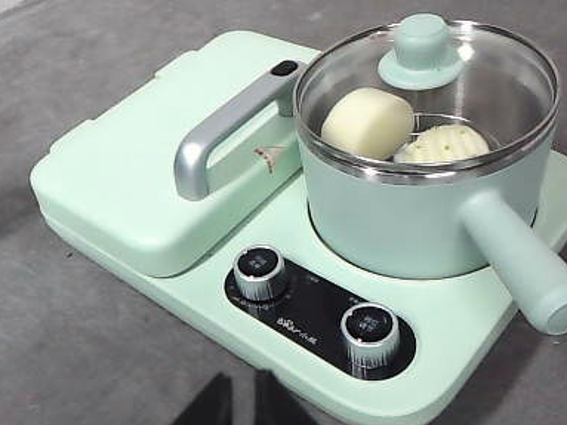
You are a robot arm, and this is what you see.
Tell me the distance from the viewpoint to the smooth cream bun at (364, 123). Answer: ~440 mm
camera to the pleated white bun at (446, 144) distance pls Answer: ~416 mm
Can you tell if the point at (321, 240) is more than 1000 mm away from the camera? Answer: No
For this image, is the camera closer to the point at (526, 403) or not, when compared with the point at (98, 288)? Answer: Yes
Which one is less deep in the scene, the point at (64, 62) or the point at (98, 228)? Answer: The point at (98, 228)
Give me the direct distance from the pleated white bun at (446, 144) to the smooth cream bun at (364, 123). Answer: ~55 mm
